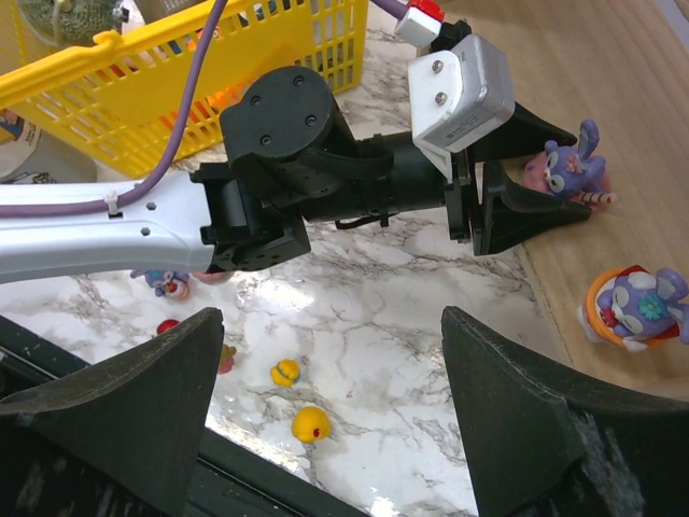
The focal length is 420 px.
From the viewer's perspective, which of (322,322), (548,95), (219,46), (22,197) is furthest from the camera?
(322,322)

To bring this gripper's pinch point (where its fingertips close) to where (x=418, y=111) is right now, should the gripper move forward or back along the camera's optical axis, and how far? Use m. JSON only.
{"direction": "forward", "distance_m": 0.068}

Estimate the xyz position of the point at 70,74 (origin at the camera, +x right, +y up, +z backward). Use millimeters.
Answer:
(-271, 182, -409)

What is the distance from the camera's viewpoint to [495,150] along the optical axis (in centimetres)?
32.9

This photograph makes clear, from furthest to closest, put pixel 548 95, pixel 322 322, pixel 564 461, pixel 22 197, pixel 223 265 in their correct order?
1. pixel 322 322
2. pixel 548 95
3. pixel 223 265
4. pixel 22 197
5. pixel 564 461

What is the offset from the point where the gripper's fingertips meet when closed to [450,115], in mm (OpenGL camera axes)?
(56, 89, -53)

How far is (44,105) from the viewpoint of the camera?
43.6cm

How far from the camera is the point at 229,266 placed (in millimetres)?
320

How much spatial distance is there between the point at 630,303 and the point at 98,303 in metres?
0.611

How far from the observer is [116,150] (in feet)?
1.807

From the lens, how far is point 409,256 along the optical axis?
0.558 metres

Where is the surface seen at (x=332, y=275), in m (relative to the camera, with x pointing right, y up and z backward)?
(-0.020, -0.019, -0.560)

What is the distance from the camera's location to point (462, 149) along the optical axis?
0.228 meters

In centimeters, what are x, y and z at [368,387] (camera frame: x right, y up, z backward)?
(2.6, -15.4, -51.4)

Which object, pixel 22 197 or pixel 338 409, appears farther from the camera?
pixel 338 409

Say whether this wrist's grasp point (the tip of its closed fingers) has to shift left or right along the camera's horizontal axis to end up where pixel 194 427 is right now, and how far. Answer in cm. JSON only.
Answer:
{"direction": "left", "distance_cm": 3.8}

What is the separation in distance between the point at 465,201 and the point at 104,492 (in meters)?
0.256

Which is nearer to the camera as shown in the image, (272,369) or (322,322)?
(272,369)

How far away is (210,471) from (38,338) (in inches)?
12.10

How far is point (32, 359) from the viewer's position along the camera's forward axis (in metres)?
0.566

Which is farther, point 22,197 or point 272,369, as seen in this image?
point 272,369

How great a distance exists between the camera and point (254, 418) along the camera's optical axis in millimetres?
515

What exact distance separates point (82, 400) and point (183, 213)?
0.730 feet

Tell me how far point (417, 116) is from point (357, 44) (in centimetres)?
39.7

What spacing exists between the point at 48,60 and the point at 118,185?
22.5 cm

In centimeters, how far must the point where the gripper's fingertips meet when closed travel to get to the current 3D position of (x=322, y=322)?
39.9

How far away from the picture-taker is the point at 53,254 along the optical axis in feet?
0.818
